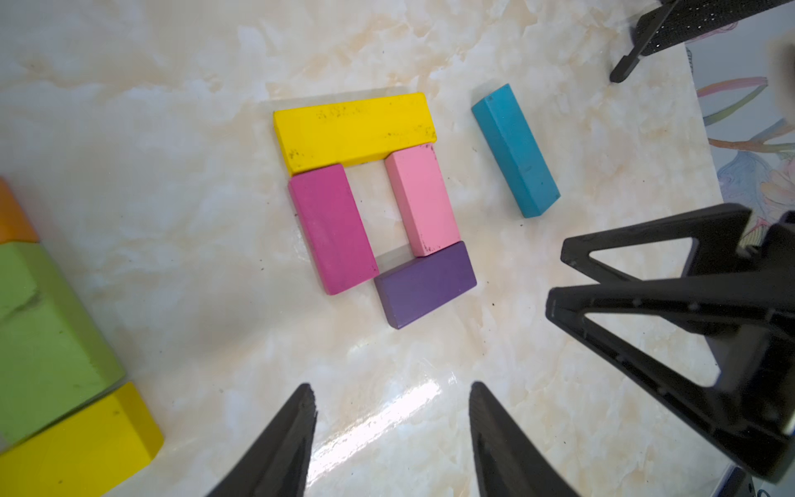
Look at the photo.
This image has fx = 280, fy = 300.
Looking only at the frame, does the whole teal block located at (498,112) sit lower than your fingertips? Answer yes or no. no
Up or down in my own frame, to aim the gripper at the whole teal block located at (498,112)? up
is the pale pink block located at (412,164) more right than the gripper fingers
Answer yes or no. yes
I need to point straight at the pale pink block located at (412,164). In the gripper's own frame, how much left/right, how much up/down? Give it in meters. right by 0.011; up by 0.052
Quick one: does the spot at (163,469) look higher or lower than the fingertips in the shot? lower
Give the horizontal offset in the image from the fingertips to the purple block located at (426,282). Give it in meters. right by 0.019
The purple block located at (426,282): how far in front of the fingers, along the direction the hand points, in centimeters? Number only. 7.3
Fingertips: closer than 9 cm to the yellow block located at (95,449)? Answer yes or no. no
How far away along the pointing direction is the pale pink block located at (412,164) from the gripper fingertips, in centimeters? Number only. 10.4
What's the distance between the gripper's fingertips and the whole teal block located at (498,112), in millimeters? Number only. 183
